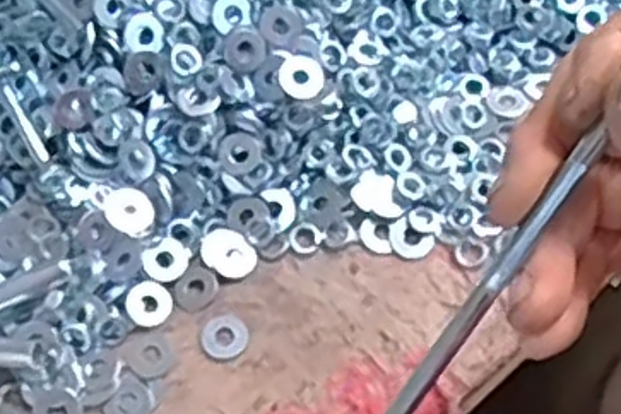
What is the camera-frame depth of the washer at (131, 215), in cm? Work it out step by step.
Opposite edges: (101, 210), (155, 210)
True span parallel to the image plane ≈ 2.3 cm
Span in the image = 155 - 101 = 54 px
Focal length ≈ 970 px
Depth = focal length × true span / span in the image = 970 × 2.3 / 54 = 41.3 cm
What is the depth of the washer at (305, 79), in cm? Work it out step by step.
Opposite edges: (277, 77), (325, 77)
True span parallel to the image plane ≈ 2.0 cm
Span in the image = 325 - 277 = 48 px
Depth = focal length × true span / span in the image = 970 × 2.0 / 48 = 40.4 cm
